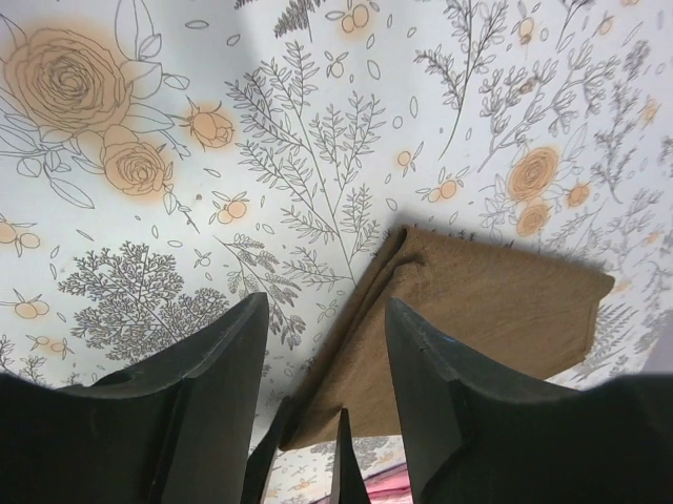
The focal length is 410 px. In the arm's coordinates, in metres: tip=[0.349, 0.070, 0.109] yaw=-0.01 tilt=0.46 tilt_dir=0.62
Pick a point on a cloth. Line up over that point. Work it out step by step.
Cloth: pixel (522, 307)
Going straight down, the gripper lands at: (261, 197)
Offset right in the picture ~ 0.204 m
Offset up in the picture ~ -0.130 m
Picture right, in the arm's axes = (cos(yaw), sin(yaw)) = (cos(-0.01), sin(-0.01)) = (1.000, -0.010)
Picture up, in the arm's axes = (-sin(yaw), cos(yaw)) = (0.010, 1.000)
Move = offset right * picture right + offset up * picture up = 0.204 * (1.000, -0.010) + (-0.130) * (0.010, 1.000) = (0.203, -0.132) m
Target = tip + move = (0.349, 0.070) + (0.203, -0.132) = (0.552, -0.062) m
Distance to move = sqrt(0.203**2 + (-0.132)**2) = 0.242 m
Already lined up (within 0.02 m)? 0.242 >= 0.02, so no
